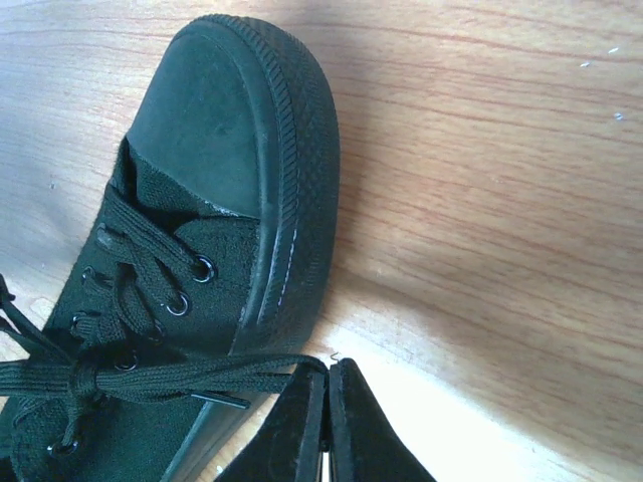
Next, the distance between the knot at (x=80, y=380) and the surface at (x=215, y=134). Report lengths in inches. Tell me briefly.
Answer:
Somewhere around 3 inches.
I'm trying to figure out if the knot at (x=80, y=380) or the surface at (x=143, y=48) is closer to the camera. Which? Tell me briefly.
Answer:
The knot at (x=80, y=380), it seems.
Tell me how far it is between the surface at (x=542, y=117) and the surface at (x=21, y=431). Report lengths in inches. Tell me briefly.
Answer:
Best guess: 7 inches.
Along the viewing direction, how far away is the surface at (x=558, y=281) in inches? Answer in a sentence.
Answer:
It's 4 inches away.
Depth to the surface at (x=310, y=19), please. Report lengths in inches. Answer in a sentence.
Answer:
The depth is 6 inches.
